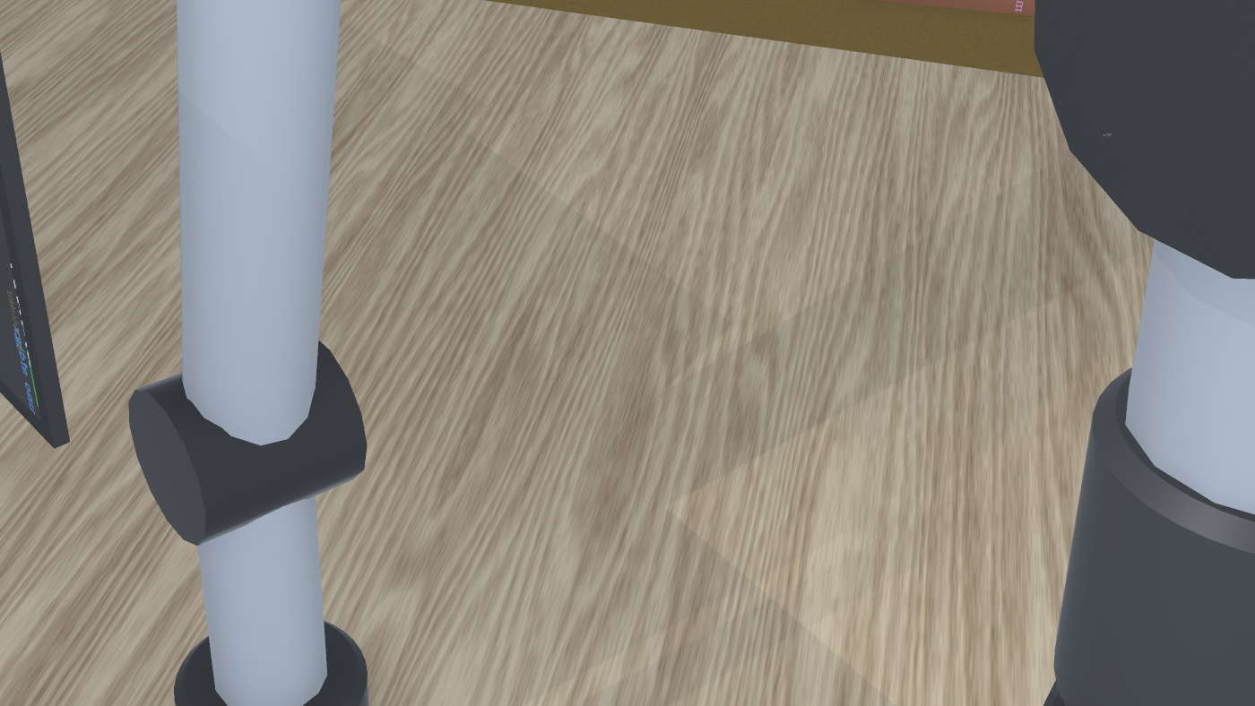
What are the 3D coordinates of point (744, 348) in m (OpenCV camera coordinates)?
(0.070, -0.002, 0.958)

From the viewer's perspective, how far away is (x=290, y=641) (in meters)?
0.64

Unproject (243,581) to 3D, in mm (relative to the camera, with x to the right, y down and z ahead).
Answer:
(-148, 88, 614)

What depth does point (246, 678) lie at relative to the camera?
2.117 feet

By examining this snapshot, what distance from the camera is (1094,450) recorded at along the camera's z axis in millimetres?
240

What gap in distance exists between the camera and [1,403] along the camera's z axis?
2.858 feet

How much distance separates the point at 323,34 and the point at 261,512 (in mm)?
199

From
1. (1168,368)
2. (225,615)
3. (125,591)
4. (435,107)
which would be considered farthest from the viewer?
(435,107)

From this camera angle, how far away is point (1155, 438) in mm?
228

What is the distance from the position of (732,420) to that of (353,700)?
0.31 metres

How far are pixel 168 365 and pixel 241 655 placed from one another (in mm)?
313

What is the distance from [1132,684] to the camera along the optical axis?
0.24 meters

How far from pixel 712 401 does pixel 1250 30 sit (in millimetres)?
735

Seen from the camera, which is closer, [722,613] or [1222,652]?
[1222,652]

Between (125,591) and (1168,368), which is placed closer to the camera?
(1168,368)

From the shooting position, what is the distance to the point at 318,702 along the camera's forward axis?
2.182ft

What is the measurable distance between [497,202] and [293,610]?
498mm

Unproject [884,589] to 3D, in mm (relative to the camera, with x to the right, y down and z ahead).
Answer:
(128, 118, 793)

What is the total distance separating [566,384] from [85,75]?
20.50 inches

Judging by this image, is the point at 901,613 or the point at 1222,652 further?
the point at 901,613

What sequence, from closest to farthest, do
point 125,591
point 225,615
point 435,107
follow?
point 225,615
point 125,591
point 435,107

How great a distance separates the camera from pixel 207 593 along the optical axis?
63.1 centimetres

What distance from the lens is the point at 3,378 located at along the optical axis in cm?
75.0
